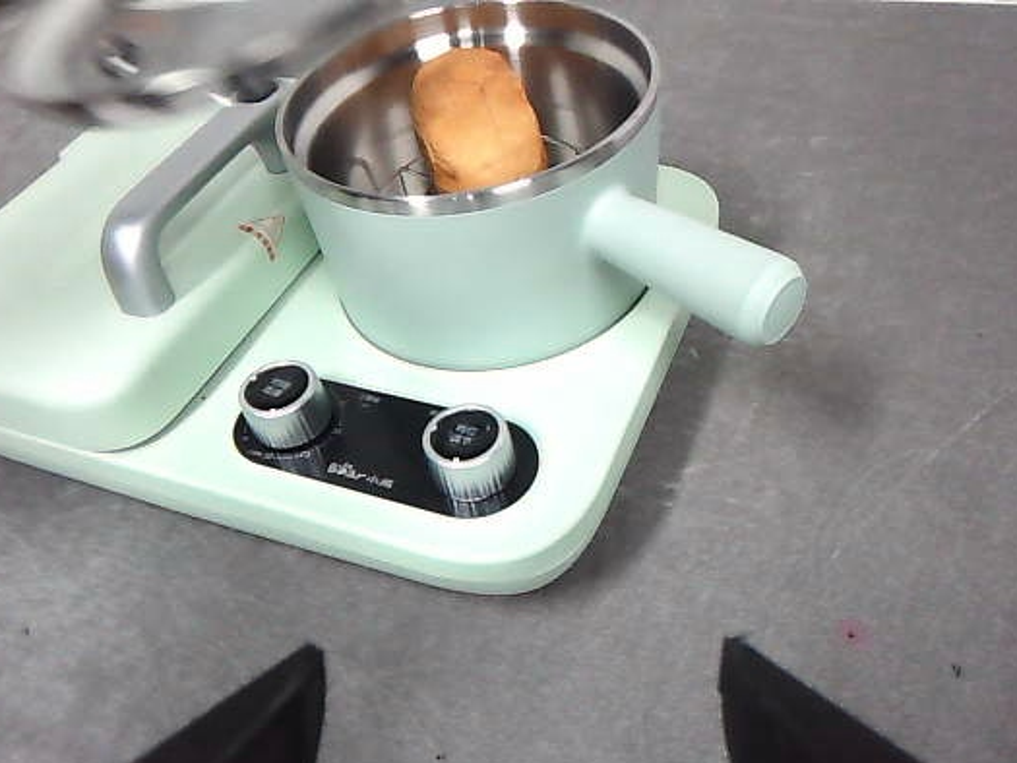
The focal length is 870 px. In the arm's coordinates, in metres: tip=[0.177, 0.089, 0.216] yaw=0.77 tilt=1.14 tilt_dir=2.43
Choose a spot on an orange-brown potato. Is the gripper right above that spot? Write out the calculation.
Orange-brown potato: at (479, 117)
Spot straight below the gripper: below the picture
Gap right in the picture ≈ -0.025 m
Gap up in the picture ≈ 0.278 m
Picture right, in the arm's axes = (cos(yaw), sin(yaw)) = (cos(0.77), sin(0.77)) = (0.718, 0.696)
Picture up, in the arm's axes = (-sin(yaw), cos(yaw)) = (-0.696, 0.718)
Move = gap right × picture right + gap up × picture up = -0.025 × (0.718, 0.696) + 0.278 × (-0.696, 0.718) = (-0.211, 0.182) m
New position = tip + move = (0.177, 0.089) + (-0.211, 0.182) = (-0.034, 0.271) m
Length of the move = √((-0.211)² + 0.182²) = 0.279 m
Lined up (within 0.02 m)? 0.279 ≥ 0.02, so no
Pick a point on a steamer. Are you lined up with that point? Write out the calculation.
Steamer: at (485, 254)
Spot straight below the gripper: below the picture
Gap right in the picture ≈ -0.026 m
Gap up in the picture ≈ 0.217 m
Picture right, in the arm's axes = (cos(yaw), sin(yaw)) = (cos(0.77), sin(0.77)) = (0.718, 0.696)
Picture up, in the arm's axes = (-sin(yaw), cos(yaw)) = (-0.696, 0.718)
Move = gap right × picture right + gap up × picture up = -0.026 × (0.718, 0.696) + 0.217 × (-0.696, 0.718) = (-0.170, 0.138) m
New position = tip + move = (0.177, 0.089) + (-0.170, 0.138) = (0.007, 0.227) m
Length of the move = √((-0.170)² + 0.138²) = 0.219 m
Lined up (within 0.02 m)? 0.219 ≥ 0.02, so no
